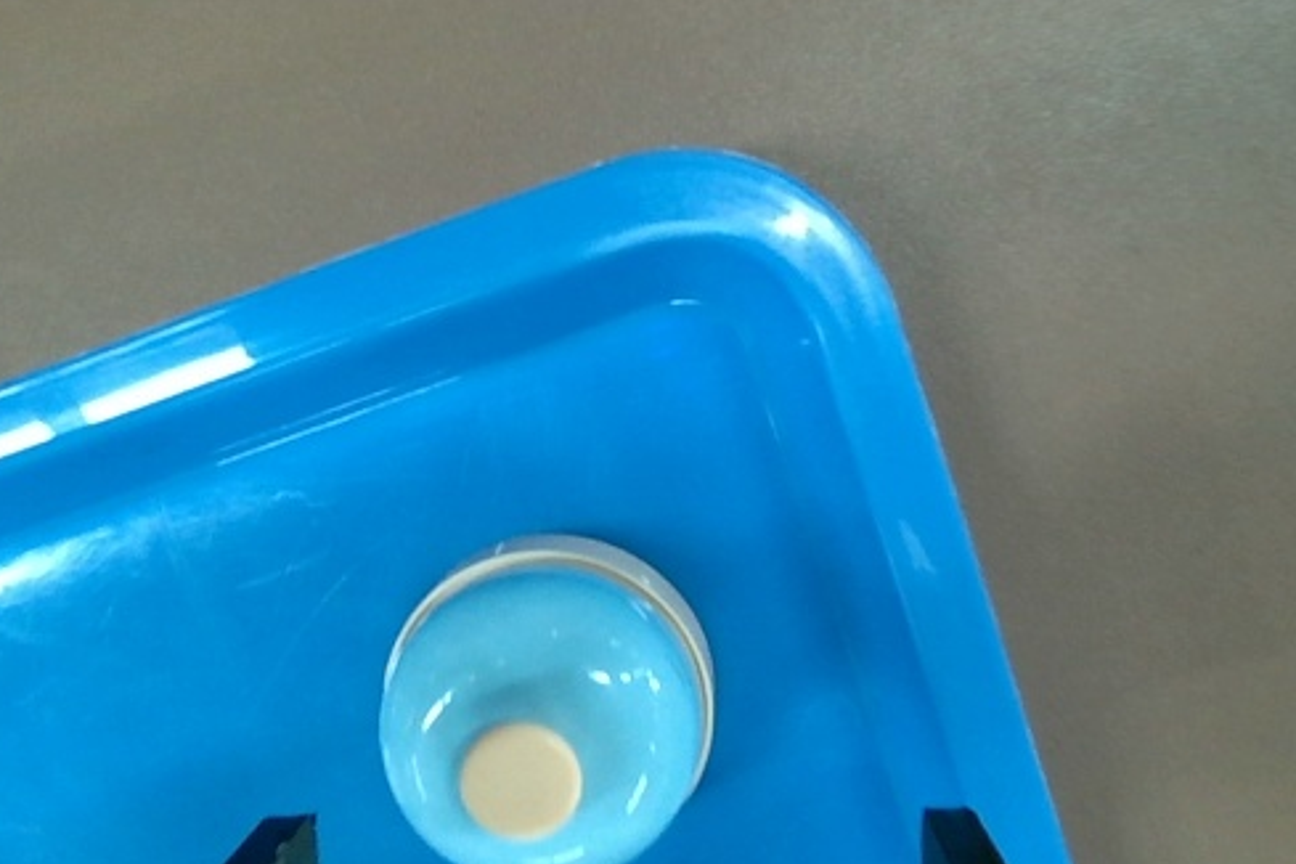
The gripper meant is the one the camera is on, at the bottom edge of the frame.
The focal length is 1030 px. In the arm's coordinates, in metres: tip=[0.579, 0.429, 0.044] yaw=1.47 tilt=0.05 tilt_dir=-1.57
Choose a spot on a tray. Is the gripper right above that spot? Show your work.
Tray: at (897, 428)
Spot straight below the gripper: (625, 808)
Error right in the image ≈ 0.045 m
Error up in the image ≈ 0.063 m
Image right, in the arm's axes = (cos(yaw), sin(yaw)) = (cos(1.47), sin(1.47)) = (0.101, 0.995)
Image up, in the arm's axes = (-sin(yaw), cos(yaw)) = (-0.995, 0.101)
Move = error right * image right + error up * image up = 0.045 * (0.101, 0.995) + 0.063 * (-0.995, 0.101) = (-0.058, 0.051) m
Target = tip + move = (0.579, 0.429) + (-0.058, 0.051) = (0.521, 0.480) m
Distance to move = sqrt((-0.058)^2 + 0.051^2) = 0.077 m
Lined up (within 0.02 m)? 0.077 >= 0.02, so no
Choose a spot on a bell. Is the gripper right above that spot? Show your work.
Bell: at (541, 706)
Spot straight below the gripper: (625, 808)
Error right in the image ≈ -0.013 m
Error up in the image ≈ 0.019 m
Image right, in the arm's axes = (cos(yaw), sin(yaw)) = (cos(1.47), sin(1.47)) = (0.101, 0.995)
Image up, in the arm's axes = (-sin(yaw), cos(yaw)) = (-0.995, 0.101)
Move = error right * image right + error up * image up = -0.013 * (0.101, 0.995) + 0.019 * (-0.995, 0.101) = (-0.020, -0.011) m
Target = tip + move = (0.579, 0.429) + (-0.020, -0.011) = (0.559, 0.418) m
Distance to move = sqrt((-0.020)^2 + (-0.011)^2) = 0.023 m
Lined up (within 0.02 m)? 0.023 >= 0.02, so no
